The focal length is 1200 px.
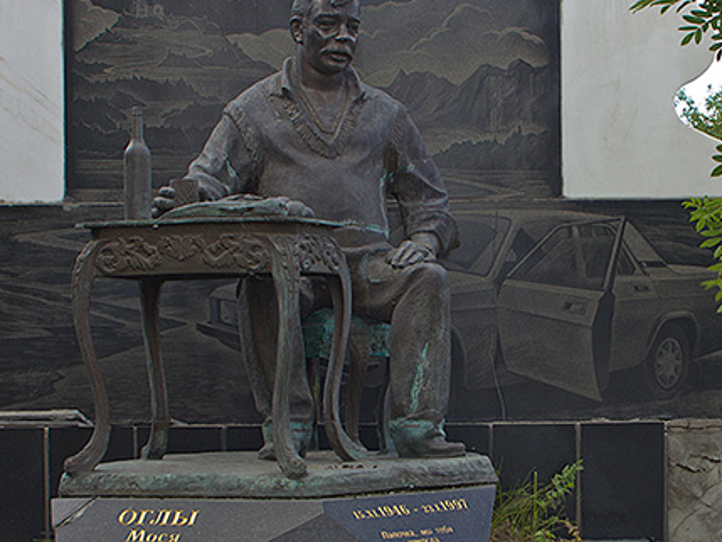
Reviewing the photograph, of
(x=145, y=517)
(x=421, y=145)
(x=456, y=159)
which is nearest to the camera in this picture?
(x=145, y=517)

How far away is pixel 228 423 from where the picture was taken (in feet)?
19.6

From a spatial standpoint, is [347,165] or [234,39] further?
[234,39]

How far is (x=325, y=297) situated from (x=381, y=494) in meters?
0.92

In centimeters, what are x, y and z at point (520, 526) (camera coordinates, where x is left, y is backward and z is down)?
(-74, -556, 118)

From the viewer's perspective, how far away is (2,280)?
6006 millimetres

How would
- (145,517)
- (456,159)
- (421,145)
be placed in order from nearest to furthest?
(145,517) → (421,145) → (456,159)

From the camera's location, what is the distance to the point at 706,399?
20.1 feet

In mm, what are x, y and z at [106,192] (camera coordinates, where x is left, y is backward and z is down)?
(1290, -6056, -397)

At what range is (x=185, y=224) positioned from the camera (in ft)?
13.9

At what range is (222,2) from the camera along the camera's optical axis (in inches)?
241

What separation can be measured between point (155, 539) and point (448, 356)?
1338 millimetres

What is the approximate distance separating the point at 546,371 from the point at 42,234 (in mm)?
2643

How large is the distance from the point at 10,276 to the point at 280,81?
6.29 ft

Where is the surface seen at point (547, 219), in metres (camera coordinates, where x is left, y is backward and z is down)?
(-0.96, -6.20, -0.26)

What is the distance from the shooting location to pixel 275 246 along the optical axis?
420cm

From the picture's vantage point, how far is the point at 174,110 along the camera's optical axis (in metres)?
6.10

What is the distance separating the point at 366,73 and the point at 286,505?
2.73m

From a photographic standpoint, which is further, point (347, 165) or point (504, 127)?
point (504, 127)

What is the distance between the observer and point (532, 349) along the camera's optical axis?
20.1 ft

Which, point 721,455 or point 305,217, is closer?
point 305,217

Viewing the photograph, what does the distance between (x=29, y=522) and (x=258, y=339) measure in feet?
5.36

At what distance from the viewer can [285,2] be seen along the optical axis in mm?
6116
